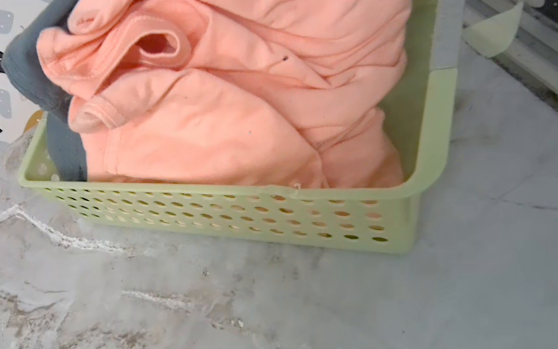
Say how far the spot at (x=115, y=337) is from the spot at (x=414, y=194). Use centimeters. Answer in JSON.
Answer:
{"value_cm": 22.5}
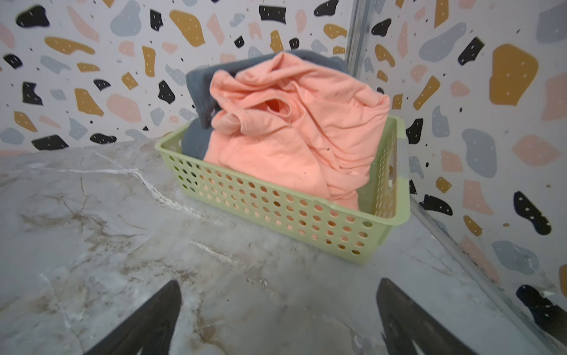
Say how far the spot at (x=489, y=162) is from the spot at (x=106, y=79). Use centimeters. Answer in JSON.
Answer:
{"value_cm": 62.4}
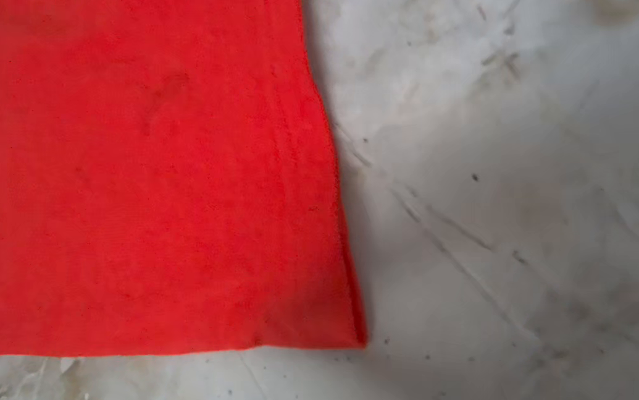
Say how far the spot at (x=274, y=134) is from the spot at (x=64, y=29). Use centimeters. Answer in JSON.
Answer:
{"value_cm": 13.4}
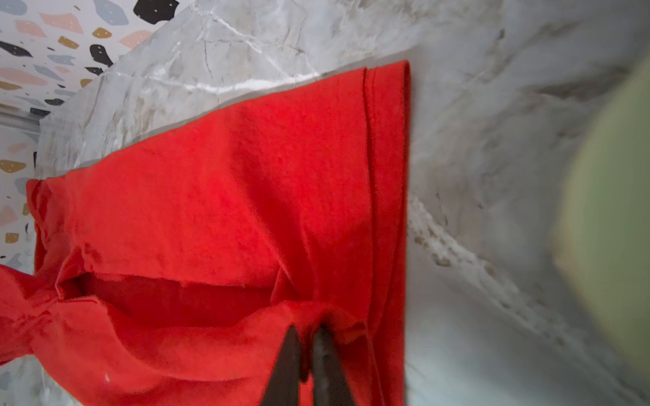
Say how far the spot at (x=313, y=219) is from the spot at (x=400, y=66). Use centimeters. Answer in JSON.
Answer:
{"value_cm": 8.0}
